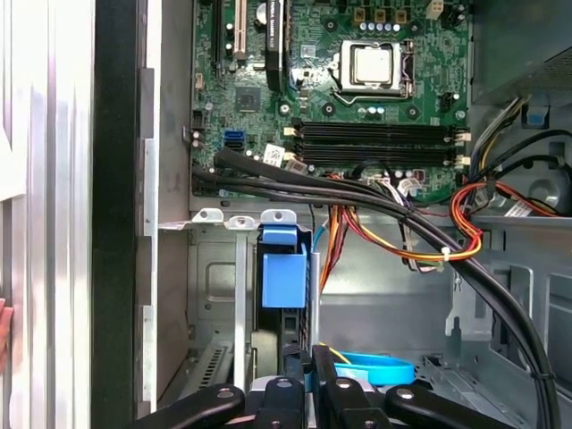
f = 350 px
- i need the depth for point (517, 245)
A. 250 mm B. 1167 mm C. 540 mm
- A
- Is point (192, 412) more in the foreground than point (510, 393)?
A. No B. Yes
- B
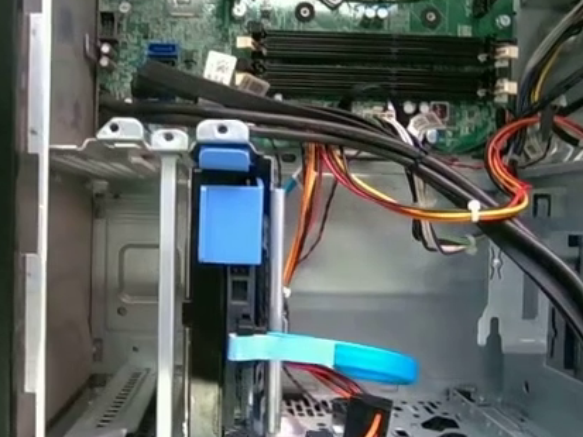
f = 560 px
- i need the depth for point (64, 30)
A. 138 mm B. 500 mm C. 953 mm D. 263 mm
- D
